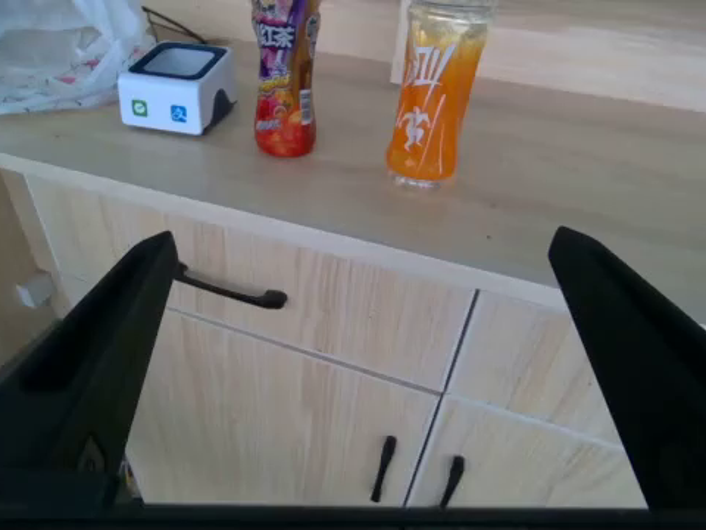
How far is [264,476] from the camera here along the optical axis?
72.5 centimetres

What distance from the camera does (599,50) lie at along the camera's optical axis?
693mm

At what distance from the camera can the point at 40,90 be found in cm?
60.0

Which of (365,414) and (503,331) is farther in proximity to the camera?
(365,414)

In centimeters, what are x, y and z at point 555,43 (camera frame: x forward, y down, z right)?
(70.2, -31.7, 28.9)

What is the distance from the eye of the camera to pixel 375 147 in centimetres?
53.6

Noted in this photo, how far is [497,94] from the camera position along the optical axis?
0.694 m

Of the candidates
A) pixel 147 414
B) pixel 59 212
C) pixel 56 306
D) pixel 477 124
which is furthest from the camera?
pixel 56 306

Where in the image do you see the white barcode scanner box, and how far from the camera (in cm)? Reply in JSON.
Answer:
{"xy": [174, 87], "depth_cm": 49.5}

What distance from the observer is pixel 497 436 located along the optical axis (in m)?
0.496

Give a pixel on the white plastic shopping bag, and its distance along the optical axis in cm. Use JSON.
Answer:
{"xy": [5, 59], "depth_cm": 66.9}

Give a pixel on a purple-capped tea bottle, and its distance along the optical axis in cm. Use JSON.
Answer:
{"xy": [283, 77], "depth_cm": 44.4}

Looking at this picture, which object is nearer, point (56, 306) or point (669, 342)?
point (669, 342)

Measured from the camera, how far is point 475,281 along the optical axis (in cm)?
37.3

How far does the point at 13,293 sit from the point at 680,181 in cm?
157.3

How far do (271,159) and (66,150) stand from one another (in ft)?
0.691

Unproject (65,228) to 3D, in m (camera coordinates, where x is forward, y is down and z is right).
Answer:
(0.503, -0.039, -0.308)

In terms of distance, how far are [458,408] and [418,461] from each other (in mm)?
119

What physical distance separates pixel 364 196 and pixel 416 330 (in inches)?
5.17

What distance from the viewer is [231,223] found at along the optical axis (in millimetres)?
421
